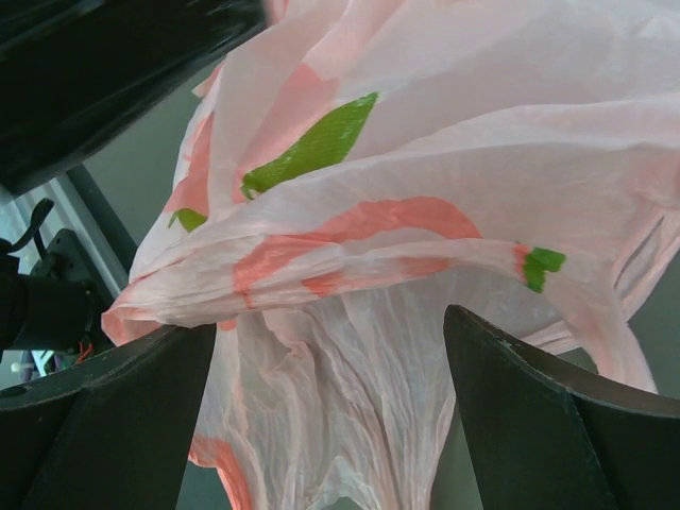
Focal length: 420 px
1. What's the straight distance from pixel (x=411, y=472) over to the bag at (x=360, y=372)? [m] Round it. Number only.
0.06
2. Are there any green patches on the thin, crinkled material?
Yes, there are.
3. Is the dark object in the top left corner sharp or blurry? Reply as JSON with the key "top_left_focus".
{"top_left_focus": "blurry"}
4. camera to pixel (x=542, y=361) distance pls
[m] Round it. Number only.
0.09
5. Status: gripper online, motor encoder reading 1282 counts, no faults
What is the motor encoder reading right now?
1282 counts
6. Under 0.1 m from the camera, the bag at (x=360, y=372)? Answer yes or no.
no
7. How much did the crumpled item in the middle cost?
I can't tell its cost from a photo.
8. Distance from camera to pixel (x=158, y=353): does it exceed 0.2 m? Answer yes or no.
no
